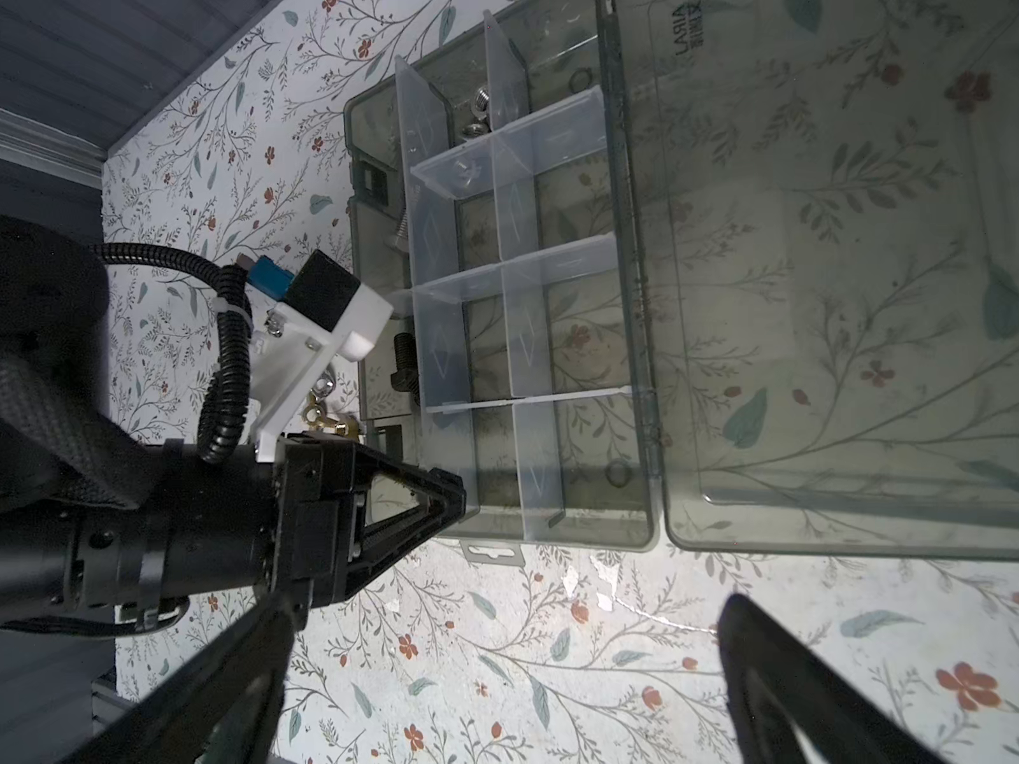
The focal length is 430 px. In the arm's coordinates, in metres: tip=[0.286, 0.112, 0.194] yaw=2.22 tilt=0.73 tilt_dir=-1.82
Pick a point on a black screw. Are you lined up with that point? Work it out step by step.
Black screw: pixel (403, 380)
Going straight down, the gripper lands at: (638, 500)
Error right in the picture ≈ -0.171 m
Error up in the picture ≈ 0.064 m
Picture right, in the arm's axes = (cos(yaw), sin(yaw)) = (cos(2.22), sin(2.22)) = (-0.605, 0.797)
Picture up, in the arm's axes = (-sin(yaw), cos(yaw)) = (-0.797, -0.605)
Move = error right * picture right + error up * picture up = -0.171 * (-0.605, 0.797) + 0.064 * (-0.797, -0.605) = (0.052, -0.175) m
Target = tip + move = (0.286, 0.112) + (0.052, -0.175) = (0.338, -0.063) m
Length of the move = sqrt(0.052^2 + (-0.175)^2) = 0.183 m
Lined up (within 0.02 m)? 0.183 >= 0.02, so no
